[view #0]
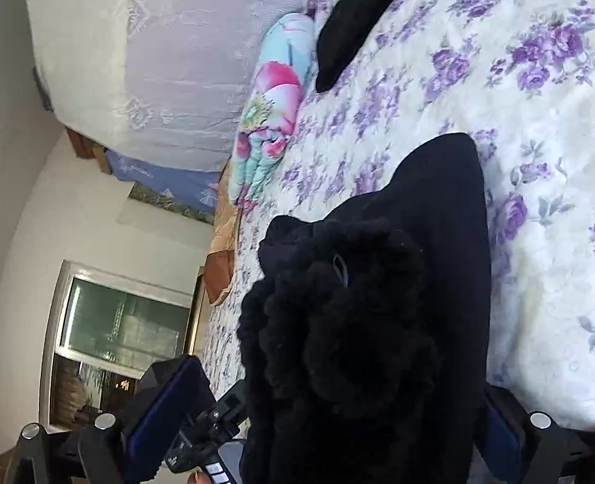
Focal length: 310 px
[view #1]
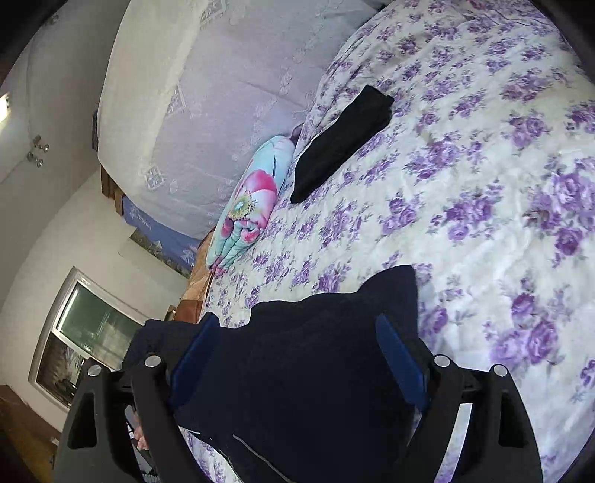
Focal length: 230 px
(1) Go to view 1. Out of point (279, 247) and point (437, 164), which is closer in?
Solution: Point (437, 164).
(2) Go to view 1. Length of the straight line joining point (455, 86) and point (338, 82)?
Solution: 0.411 metres.
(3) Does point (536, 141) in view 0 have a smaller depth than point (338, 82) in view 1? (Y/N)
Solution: Y.
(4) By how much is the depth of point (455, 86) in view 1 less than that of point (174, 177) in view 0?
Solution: 1.477 metres.
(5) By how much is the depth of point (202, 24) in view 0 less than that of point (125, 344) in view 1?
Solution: 0.688 metres.
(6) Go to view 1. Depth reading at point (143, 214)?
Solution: 1.455 metres.
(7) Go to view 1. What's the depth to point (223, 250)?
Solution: 0.747 metres.
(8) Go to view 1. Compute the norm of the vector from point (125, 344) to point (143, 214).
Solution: 1.108 metres.
